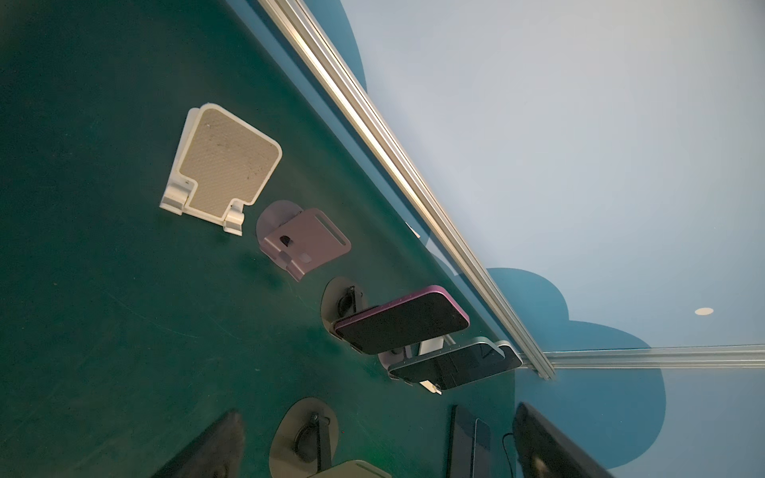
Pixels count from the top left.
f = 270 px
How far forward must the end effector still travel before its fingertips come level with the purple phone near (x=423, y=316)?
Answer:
162 millimetres or so.
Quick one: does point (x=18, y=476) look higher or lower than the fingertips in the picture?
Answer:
Point (x=18, y=476) is lower in the picture.
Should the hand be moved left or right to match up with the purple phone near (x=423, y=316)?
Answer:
That's right.
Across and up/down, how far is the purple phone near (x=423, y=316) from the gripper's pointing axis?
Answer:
You'd move 51 millimetres to the right and 79 millimetres down.
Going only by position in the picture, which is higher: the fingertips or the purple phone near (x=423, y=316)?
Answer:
The purple phone near (x=423, y=316) is higher in the picture.
